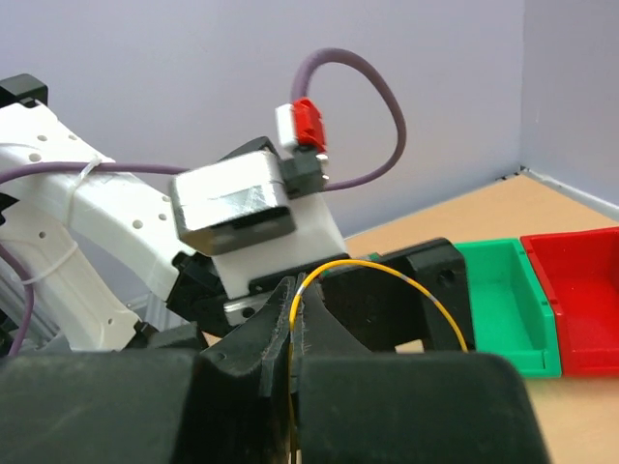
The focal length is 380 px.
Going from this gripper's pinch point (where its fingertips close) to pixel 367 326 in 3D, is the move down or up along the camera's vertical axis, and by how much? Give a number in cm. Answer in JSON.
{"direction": "down", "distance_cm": 2.4}

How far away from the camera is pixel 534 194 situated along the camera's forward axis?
709 mm

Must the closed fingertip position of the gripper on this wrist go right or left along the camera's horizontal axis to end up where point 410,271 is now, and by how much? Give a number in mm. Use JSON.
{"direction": "right", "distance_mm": 48}

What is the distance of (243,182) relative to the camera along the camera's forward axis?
0.137 metres

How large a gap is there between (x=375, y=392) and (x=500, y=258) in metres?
0.548

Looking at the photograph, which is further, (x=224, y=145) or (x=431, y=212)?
(x=431, y=212)

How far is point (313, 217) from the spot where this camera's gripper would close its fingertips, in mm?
32

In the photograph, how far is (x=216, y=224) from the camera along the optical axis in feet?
0.441

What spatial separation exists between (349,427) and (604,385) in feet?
1.660

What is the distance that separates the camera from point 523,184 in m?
0.747

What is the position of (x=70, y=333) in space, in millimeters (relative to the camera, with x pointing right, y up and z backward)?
(-259, -107, -406)

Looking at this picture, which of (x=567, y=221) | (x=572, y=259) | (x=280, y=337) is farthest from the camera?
(x=567, y=221)

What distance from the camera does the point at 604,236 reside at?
18.78 inches

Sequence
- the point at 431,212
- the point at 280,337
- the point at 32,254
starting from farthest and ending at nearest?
1. the point at 431,212
2. the point at 32,254
3. the point at 280,337

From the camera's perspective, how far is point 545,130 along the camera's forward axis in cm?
72.6

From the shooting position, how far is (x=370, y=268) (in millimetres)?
168

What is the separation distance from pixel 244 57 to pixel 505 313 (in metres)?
0.540

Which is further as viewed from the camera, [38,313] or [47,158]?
[38,313]

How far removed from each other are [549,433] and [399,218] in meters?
0.448

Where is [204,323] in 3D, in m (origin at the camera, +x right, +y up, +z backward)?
(-0.082, -0.068, -0.291)

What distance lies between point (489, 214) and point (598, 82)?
0.256m

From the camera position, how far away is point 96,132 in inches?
23.73

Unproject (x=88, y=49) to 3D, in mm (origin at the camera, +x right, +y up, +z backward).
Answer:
(-322, 267, -546)

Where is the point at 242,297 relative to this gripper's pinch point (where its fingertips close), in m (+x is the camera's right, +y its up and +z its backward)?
(-0.027, -0.010, -0.031)

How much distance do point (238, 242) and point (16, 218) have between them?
11.85 inches

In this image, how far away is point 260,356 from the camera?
0.241 feet

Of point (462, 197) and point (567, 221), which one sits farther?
point (462, 197)
